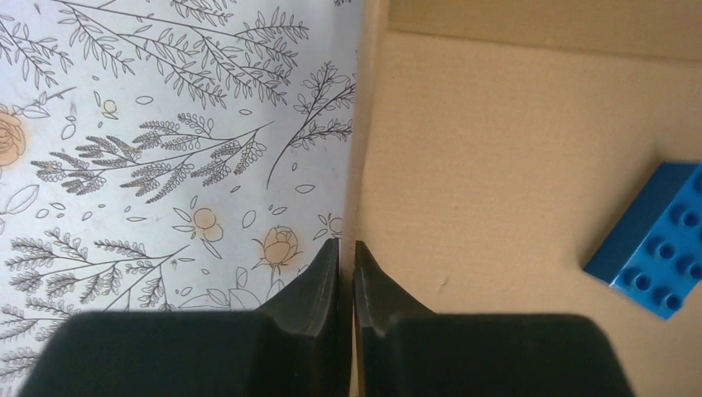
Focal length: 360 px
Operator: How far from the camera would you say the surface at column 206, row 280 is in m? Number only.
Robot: 0.174
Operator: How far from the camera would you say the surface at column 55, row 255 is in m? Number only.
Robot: 0.173
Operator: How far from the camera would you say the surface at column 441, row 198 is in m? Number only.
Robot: 0.167
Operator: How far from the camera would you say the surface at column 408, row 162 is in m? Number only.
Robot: 0.164
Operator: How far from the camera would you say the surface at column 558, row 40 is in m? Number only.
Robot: 0.157
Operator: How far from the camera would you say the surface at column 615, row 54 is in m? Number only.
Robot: 0.159
